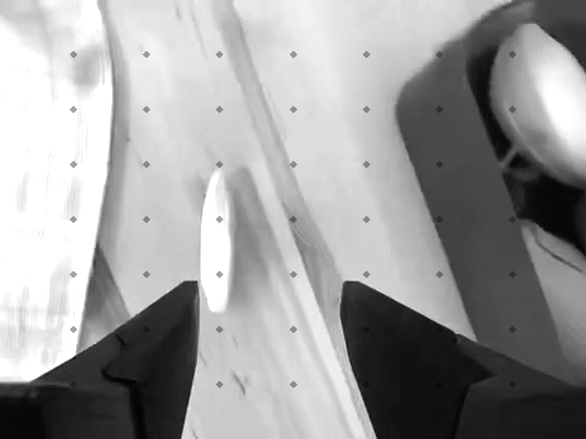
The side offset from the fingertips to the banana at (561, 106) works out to 12.6 cm right.
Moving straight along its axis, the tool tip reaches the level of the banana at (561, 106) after 8.3 cm.
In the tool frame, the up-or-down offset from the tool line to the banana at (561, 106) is 4.6 cm up.
